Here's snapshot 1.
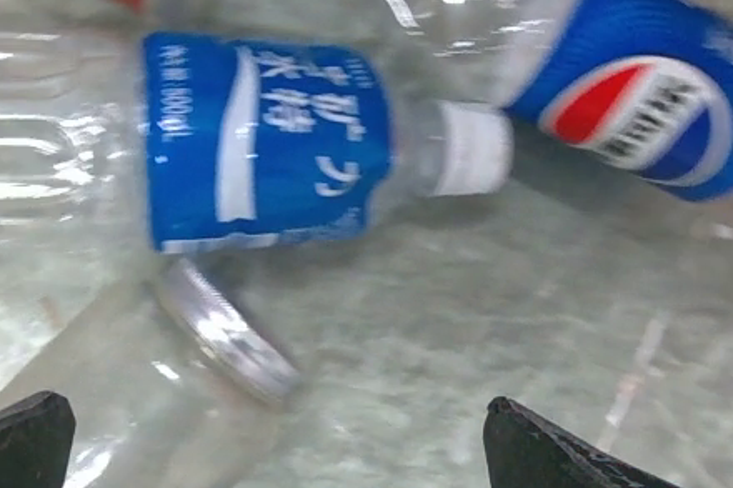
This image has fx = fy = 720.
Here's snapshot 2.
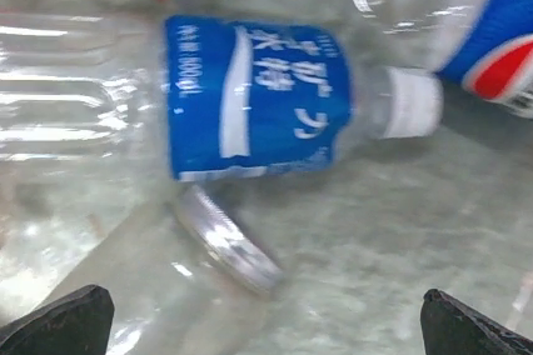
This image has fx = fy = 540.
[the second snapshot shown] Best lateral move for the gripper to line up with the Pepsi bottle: right.
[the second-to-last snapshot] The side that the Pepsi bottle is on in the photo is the right.
